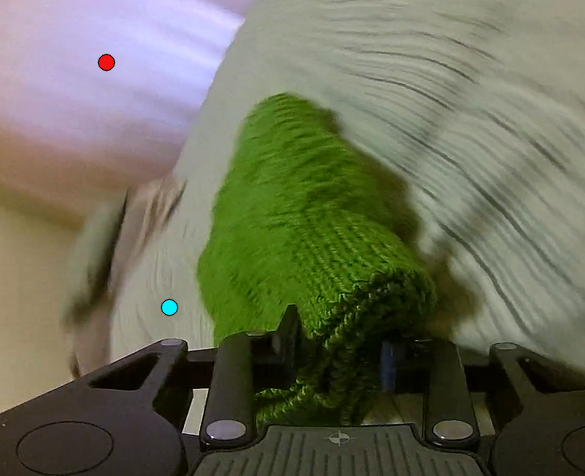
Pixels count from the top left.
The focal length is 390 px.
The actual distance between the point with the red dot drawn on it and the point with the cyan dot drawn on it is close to 5 feet.
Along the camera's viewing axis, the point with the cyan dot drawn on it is 2 feet out.
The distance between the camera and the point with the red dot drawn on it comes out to 5 feet.
